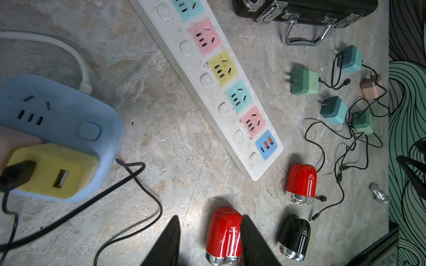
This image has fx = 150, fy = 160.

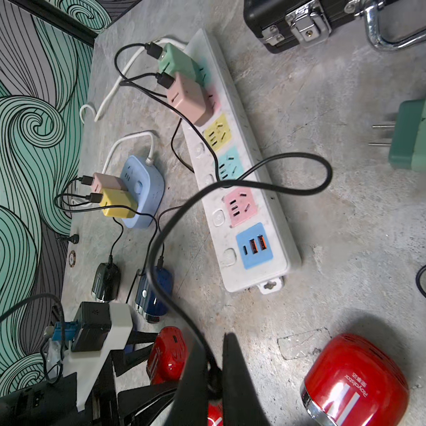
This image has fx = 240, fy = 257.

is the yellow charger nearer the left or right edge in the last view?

Left.

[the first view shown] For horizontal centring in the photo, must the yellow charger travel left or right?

Right.

